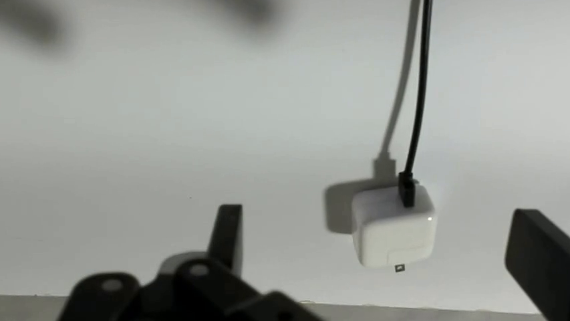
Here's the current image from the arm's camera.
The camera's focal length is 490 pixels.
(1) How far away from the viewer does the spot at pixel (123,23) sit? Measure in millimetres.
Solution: Approx. 213 millimetres
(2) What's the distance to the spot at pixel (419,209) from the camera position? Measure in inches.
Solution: Approx. 11.0 inches
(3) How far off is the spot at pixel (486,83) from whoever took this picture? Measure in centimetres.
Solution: Approx. 25.3 centimetres
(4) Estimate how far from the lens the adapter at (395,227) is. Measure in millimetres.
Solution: Approx. 281 millimetres
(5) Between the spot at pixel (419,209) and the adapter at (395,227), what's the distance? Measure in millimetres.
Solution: Approx. 17 millimetres
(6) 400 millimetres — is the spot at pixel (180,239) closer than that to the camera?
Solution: Yes
